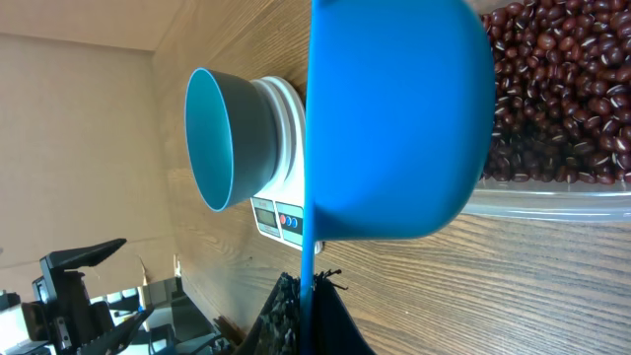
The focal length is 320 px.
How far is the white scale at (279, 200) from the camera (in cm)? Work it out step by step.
True span ≈ 21.7 cm
Edges: (277, 239), (278, 77)
Span in the image = √((278 - 277)² + (239 - 77)²) = 162 px
Distance from the camera = focal length · true span / span in the image = 320 · 21.7 / 162 = 42.9 cm
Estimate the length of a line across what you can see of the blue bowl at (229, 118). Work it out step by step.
True span ≈ 13.9 cm
Edges: (219, 72), (242, 200)
Span in the image = √((242 - 219)² + (200 - 72)²) = 130 px
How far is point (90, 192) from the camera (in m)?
0.953
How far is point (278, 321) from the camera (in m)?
0.065
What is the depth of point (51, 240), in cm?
90.9
